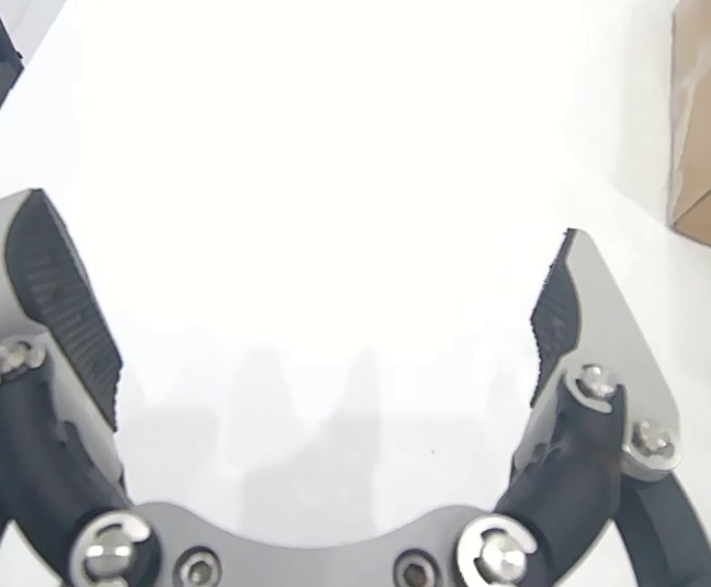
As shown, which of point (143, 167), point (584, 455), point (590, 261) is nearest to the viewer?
point (584, 455)

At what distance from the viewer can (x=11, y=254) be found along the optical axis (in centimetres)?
8.7

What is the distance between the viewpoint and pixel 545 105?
348mm

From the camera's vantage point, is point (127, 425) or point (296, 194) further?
point (296, 194)

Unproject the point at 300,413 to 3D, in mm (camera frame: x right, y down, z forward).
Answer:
(-25, 54, 247)

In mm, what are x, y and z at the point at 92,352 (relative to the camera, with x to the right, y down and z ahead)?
(-53, 12, 103)

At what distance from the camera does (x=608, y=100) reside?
0.358 meters

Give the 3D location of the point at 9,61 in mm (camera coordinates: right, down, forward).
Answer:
(-410, -269, 540)

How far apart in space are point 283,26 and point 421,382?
0.847ft

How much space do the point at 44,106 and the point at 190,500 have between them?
0.236m

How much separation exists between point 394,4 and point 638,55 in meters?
0.184

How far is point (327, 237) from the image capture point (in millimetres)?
285

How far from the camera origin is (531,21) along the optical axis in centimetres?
38.5

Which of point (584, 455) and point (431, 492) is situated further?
point (431, 492)

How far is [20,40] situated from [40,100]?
1081 mm

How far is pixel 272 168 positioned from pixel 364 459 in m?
0.162

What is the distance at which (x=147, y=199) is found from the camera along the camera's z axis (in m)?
0.275

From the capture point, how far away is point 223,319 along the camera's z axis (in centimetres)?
25.8

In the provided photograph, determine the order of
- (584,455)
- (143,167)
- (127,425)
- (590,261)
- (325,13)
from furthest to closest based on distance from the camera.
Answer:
(325,13) → (143,167) → (127,425) → (590,261) → (584,455)

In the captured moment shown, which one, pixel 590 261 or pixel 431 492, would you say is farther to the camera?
pixel 431 492

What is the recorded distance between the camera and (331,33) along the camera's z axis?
1.150ft

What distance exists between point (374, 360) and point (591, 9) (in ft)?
1.124

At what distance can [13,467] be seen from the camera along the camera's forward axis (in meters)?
0.069
